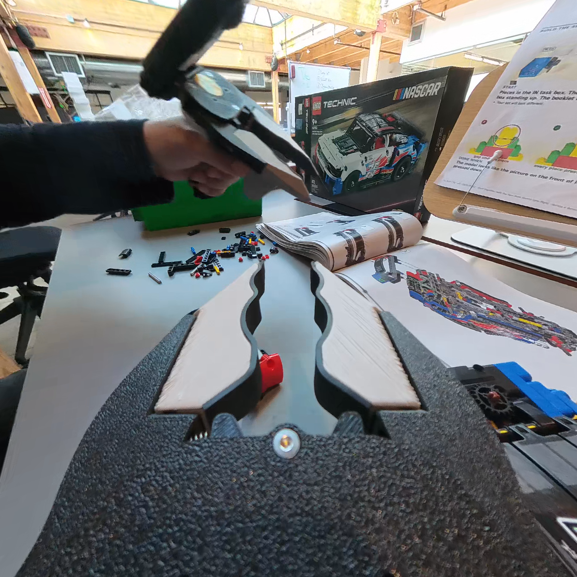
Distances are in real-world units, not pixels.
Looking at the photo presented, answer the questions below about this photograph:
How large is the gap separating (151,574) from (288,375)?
18.5cm

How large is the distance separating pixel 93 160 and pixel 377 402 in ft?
1.146

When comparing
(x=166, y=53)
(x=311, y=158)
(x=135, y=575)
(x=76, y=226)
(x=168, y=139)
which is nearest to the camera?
(x=135, y=575)

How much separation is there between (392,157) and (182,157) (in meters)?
0.443

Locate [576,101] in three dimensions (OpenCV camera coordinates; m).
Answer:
(0.367, -0.238, 0.308)

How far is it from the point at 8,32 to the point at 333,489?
25.328ft

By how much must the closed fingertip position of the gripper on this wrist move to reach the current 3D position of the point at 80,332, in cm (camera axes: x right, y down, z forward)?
(-23.3, 6.3, 11.9)

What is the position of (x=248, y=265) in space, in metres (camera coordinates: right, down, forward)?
(-0.066, -0.037, 0.397)

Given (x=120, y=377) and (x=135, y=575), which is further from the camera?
(x=120, y=377)

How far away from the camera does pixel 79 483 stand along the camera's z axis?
4.9cm

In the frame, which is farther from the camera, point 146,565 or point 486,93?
point 486,93

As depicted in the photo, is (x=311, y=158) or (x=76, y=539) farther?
(x=311, y=158)

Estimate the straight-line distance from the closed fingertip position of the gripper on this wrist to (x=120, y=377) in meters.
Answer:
0.191

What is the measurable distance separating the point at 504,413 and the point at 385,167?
53.8 centimetres

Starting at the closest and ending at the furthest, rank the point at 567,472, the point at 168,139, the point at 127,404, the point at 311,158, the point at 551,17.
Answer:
the point at 127,404, the point at 567,472, the point at 168,139, the point at 551,17, the point at 311,158

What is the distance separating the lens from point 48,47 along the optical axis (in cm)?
466.9

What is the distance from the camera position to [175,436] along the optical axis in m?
0.056

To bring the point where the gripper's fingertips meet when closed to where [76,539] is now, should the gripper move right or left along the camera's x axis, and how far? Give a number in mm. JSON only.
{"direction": "left", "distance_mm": 34}

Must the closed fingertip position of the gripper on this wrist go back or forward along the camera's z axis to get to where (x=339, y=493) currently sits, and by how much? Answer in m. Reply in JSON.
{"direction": "back", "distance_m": 0.108}

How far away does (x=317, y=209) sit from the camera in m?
0.654

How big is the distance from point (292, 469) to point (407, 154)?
0.584m

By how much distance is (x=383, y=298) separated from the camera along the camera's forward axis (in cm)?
28.8

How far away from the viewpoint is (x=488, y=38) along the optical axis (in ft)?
16.065

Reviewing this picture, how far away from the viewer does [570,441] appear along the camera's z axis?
11.1cm

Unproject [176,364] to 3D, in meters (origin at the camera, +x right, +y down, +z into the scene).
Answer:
(-0.034, 0.023, 0.074)

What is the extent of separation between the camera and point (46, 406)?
198 millimetres

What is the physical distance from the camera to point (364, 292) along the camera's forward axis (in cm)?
29.1
